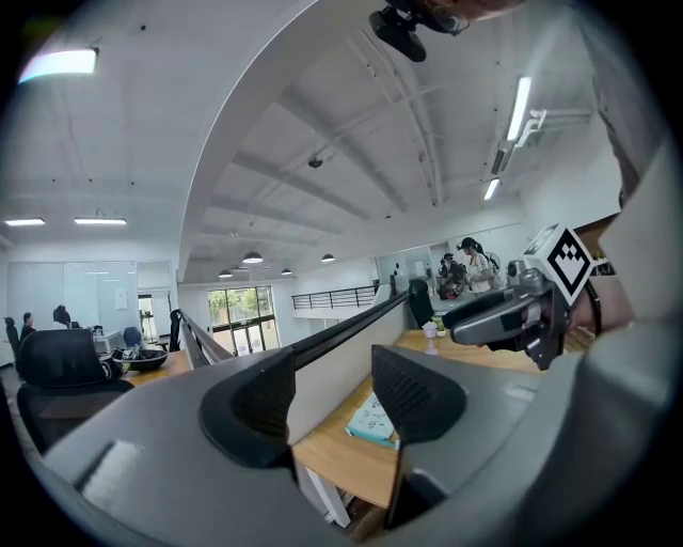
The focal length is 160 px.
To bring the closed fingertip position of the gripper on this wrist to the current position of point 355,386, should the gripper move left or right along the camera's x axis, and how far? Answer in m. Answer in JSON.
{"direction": "right", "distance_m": 0.069}

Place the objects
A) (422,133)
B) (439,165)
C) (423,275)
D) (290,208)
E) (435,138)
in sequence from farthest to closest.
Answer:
1. (423,275)
2. (290,208)
3. (439,165)
4. (435,138)
5. (422,133)

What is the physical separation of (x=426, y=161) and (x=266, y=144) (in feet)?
10.36

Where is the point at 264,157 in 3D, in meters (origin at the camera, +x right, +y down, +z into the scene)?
(-1.411, -2.180, 2.532)

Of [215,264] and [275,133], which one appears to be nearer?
[275,133]

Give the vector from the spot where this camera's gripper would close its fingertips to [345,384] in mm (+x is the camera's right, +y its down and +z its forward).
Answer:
(20, 398, 463)

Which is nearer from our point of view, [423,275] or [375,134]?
[375,134]

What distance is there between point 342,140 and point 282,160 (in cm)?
123.2

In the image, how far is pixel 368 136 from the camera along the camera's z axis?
234.9 centimetres

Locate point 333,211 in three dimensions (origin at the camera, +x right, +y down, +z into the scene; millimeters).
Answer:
(-168, -2093, 5315)

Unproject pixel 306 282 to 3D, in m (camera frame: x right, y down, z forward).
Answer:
(-1.582, 0.527, 7.969)

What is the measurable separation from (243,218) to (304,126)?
3382 millimetres

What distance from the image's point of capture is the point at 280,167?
289.6cm

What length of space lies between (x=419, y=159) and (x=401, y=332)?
3.37 meters

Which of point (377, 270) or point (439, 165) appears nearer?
point (439, 165)

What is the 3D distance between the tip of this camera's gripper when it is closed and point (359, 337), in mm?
661

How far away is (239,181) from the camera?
2.95m

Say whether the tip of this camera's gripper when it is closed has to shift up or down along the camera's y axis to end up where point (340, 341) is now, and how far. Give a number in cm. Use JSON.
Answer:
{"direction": "down", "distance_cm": 22.2}

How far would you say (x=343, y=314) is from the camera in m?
7.18

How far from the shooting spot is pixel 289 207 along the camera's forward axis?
4.62 metres

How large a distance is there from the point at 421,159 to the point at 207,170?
361.4 centimetres

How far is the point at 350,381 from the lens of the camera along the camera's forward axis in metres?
0.60

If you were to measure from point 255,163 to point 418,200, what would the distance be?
508.5 cm

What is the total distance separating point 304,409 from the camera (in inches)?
16.04

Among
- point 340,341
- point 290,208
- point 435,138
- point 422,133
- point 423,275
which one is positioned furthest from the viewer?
point 423,275

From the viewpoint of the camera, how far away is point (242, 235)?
16.879ft

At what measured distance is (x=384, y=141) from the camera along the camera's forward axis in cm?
248.8
